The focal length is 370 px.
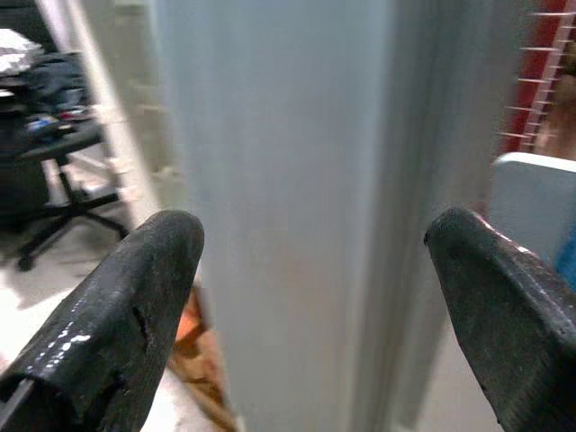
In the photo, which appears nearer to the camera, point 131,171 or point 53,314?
point 53,314

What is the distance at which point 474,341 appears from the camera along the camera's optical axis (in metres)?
0.077

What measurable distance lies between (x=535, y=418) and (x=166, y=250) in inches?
2.96

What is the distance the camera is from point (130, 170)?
2.751 feet

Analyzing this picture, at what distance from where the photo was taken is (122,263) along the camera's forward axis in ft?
0.221

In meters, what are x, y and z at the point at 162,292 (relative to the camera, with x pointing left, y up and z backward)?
(0.026, -0.016, -0.074)

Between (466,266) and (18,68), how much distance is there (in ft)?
4.660

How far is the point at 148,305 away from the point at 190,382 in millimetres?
901

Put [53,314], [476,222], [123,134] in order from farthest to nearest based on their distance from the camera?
[123,134] → [476,222] → [53,314]

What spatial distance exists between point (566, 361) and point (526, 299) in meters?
0.011

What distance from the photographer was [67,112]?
1158 millimetres

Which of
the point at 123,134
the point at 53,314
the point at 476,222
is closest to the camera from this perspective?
the point at 53,314

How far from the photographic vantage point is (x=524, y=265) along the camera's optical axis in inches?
2.71

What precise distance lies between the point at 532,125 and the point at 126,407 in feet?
2.532

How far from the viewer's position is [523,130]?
658 millimetres

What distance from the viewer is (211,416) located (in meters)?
0.836

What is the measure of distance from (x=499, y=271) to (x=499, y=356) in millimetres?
16

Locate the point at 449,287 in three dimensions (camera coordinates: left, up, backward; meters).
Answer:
(-0.040, -0.018, -0.088)

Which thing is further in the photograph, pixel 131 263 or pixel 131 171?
pixel 131 171

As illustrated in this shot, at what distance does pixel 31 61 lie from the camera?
1.137m

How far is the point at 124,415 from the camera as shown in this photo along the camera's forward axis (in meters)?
0.062

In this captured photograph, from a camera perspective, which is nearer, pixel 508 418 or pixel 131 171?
pixel 508 418

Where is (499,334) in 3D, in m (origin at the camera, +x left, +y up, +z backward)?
(-0.040, -0.023, -0.069)
